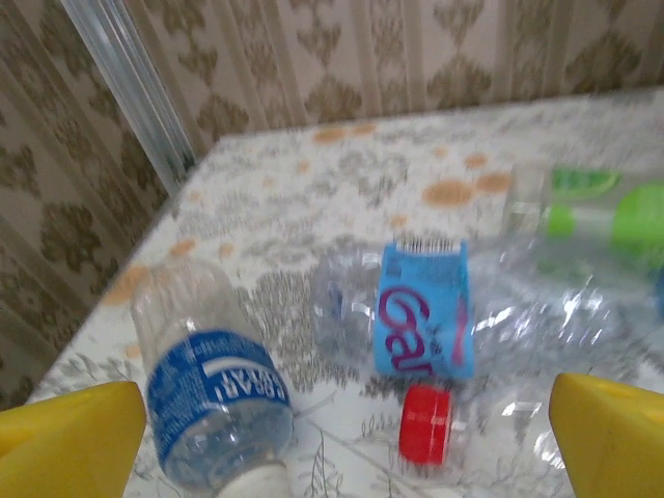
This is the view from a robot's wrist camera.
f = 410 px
Which way could the light blue label at (425, 324) slide in the image and risk hitting the blue-labelled bottle at (211, 389), right or left?
1. left
2. right
1
In image pixel coordinates, with x growing rightward, does the light blue label at (425, 324) have a smaller x value than the blue-labelled bottle at (211, 389)?
1. yes
2. no
2
